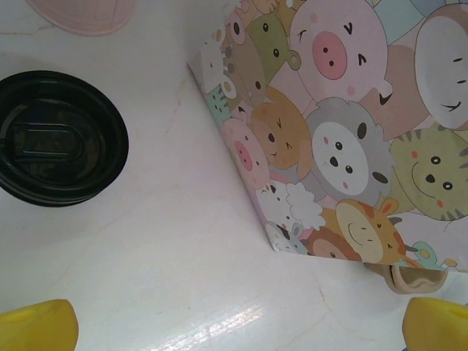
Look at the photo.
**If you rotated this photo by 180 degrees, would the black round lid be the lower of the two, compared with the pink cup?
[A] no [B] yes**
[A] no

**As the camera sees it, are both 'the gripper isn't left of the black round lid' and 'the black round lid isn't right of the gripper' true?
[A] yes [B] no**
[A] yes

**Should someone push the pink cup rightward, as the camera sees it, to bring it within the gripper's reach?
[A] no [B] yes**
[B] yes

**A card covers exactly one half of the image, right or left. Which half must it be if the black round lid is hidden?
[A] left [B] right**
[A] left

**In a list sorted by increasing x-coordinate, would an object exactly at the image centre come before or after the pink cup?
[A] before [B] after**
[B] after

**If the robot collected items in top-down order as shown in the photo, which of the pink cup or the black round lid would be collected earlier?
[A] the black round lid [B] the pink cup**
[B] the pink cup

